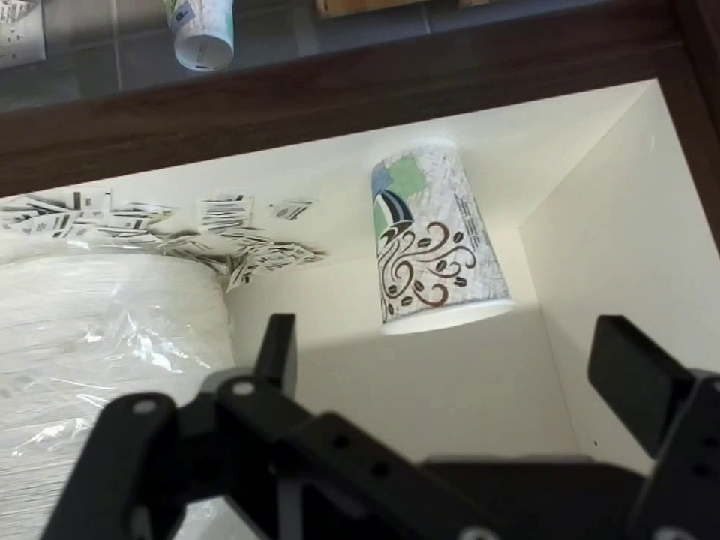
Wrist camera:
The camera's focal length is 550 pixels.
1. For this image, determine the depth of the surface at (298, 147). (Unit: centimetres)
32.9
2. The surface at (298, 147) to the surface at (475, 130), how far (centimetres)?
11.4
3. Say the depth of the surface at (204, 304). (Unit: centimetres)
46.0
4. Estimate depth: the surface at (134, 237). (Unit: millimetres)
408
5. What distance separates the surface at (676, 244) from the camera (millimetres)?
345
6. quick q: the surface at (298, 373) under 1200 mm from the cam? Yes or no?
yes
